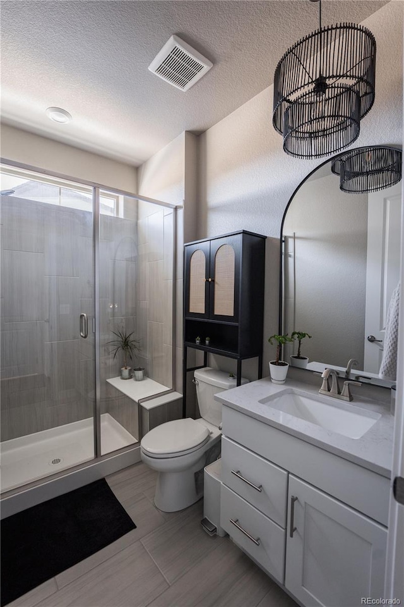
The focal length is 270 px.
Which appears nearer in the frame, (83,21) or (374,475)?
(374,475)

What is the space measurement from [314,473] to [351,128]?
55.1 inches

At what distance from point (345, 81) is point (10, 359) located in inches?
106

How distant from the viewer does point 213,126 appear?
2.26 m

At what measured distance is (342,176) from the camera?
145cm

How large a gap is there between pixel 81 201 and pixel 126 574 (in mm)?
2234

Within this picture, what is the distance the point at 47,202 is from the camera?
1945mm

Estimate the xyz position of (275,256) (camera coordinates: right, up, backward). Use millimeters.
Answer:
(487, 312, -1803)

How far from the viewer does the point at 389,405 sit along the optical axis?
1294 mm

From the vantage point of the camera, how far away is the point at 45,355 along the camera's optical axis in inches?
82.0

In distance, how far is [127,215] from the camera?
7.41 ft

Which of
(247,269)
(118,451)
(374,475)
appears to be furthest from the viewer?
(118,451)

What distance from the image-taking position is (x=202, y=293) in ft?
6.57

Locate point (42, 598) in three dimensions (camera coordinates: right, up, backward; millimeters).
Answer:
(-706, -1305, -1205)

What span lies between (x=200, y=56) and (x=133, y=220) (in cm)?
118

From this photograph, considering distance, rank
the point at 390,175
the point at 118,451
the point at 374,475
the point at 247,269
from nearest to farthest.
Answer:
the point at 374,475
the point at 390,175
the point at 247,269
the point at 118,451

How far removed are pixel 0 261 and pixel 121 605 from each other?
6.56 ft

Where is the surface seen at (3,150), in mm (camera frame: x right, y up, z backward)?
(-1621, 1245, -2221)

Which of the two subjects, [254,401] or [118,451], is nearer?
[254,401]

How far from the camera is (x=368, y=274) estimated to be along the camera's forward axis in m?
1.36

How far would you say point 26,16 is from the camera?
1.36m

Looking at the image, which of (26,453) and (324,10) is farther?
(26,453)

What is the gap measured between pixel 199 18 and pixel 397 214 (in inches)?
54.3
